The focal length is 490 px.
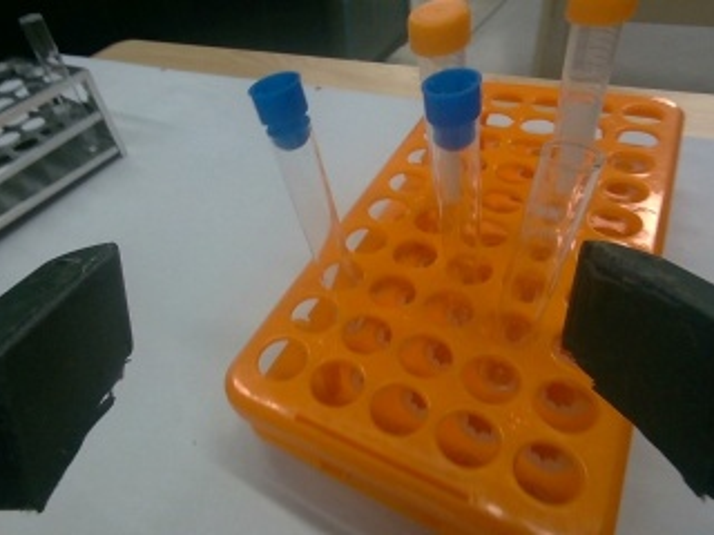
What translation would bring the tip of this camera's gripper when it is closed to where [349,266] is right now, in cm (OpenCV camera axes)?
(-0.2, -0.7, 8.3)

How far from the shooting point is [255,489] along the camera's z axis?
0.617 feet

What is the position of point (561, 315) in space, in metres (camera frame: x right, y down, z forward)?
(0.070, 0.017, 0.176)

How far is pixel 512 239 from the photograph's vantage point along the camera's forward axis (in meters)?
0.204

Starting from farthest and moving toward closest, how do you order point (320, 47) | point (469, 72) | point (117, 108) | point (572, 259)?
point (320, 47)
point (117, 108)
point (572, 259)
point (469, 72)

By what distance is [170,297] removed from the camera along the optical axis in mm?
266

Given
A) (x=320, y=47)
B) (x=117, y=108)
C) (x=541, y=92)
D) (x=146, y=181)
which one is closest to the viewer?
(x=541, y=92)

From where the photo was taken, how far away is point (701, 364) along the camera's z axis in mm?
70

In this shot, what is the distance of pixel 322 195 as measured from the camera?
170mm

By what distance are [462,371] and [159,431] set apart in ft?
0.446

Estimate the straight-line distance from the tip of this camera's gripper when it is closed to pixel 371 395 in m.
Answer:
0.058

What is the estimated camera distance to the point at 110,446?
20.5 cm

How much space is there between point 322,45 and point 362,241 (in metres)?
1.453

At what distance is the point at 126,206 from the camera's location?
332mm

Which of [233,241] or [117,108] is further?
[117,108]

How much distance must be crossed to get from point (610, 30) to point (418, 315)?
11.9 centimetres

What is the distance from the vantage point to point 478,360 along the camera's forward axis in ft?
0.546

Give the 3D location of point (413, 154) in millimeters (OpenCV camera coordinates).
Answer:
(30, -61, 266)

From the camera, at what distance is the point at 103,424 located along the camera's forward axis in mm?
212

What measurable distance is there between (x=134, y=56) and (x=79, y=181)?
322 millimetres

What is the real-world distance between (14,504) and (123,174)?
1.136 ft

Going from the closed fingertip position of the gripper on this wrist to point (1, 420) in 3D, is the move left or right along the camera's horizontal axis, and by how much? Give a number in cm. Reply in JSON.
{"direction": "left", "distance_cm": 4.3}

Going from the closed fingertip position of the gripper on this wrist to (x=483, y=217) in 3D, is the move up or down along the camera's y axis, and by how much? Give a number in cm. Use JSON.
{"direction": "up", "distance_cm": 2.8}

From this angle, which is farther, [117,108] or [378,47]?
[378,47]

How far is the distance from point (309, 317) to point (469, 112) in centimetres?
9.5

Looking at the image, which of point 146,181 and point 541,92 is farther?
point 146,181

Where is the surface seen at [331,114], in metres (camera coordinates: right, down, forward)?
(-0.022, -0.124, 0.394)
